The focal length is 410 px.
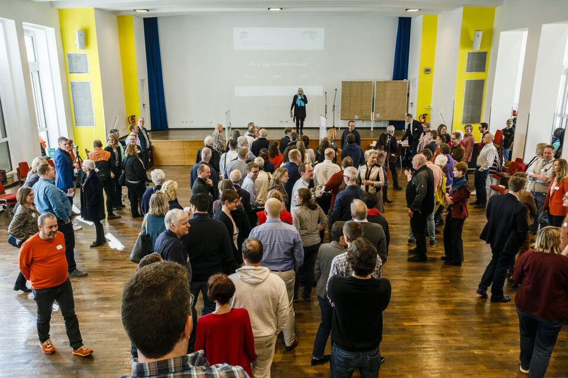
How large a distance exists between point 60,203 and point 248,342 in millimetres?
3648

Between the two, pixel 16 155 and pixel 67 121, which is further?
pixel 67 121

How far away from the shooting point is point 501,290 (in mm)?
4922

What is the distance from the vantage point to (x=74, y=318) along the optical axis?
152 inches

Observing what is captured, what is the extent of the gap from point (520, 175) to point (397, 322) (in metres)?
2.14

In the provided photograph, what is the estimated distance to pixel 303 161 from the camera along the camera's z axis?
703 centimetres

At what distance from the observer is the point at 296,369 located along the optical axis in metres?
3.76

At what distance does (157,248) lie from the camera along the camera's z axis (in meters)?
3.49

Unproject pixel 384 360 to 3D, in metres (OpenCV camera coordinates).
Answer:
(0.95, 1.63, 3.87)

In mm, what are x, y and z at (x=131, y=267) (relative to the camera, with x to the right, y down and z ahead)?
(-2177, 1116, 5801)

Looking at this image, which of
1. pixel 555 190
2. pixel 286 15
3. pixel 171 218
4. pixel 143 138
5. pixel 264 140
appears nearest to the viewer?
pixel 171 218

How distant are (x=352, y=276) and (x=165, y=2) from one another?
957 centimetres

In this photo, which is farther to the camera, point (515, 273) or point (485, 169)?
point (485, 169)

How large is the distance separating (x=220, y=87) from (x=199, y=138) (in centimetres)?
274

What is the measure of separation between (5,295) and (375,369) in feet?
15.6

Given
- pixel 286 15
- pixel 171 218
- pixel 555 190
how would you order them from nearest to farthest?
pixel 171 218 → pixel 555 190 → pixel 286 15

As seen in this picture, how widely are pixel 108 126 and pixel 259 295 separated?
10569mm

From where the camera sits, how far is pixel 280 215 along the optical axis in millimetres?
3883

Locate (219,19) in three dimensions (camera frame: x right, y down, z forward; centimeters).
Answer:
(-221, -580, 1388)

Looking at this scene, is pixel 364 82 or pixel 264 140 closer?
pixel 264 140

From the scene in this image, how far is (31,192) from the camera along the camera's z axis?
4.62 m

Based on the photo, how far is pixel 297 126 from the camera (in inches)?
549

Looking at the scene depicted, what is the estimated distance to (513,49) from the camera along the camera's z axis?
10758 mm
